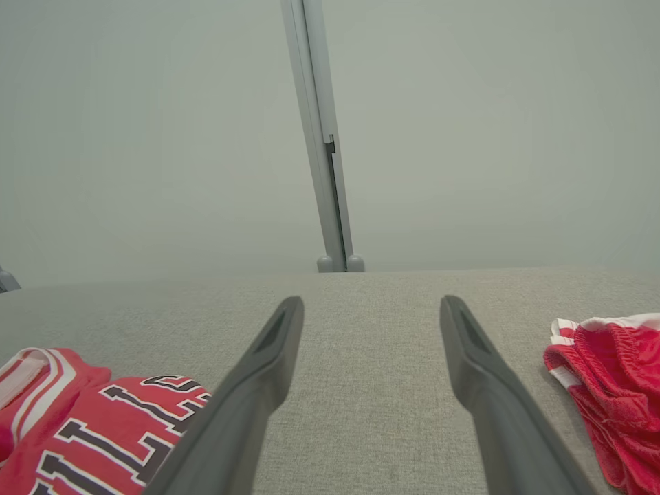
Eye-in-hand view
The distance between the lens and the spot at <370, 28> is 60 centimeters.
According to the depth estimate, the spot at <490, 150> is 62 centimeters from the camera.
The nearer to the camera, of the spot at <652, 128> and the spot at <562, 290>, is the spot at <562, 290>.
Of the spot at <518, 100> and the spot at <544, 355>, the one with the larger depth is the spot at <518, 100>.
